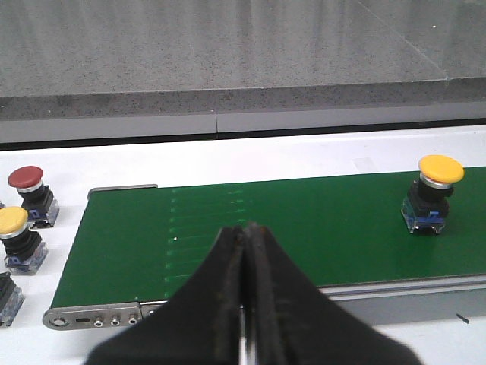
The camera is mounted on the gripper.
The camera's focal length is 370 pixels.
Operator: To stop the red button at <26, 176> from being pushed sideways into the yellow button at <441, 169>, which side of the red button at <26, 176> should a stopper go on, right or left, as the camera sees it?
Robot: Right.
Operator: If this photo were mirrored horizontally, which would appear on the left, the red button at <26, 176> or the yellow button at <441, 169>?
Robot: The yellow button.
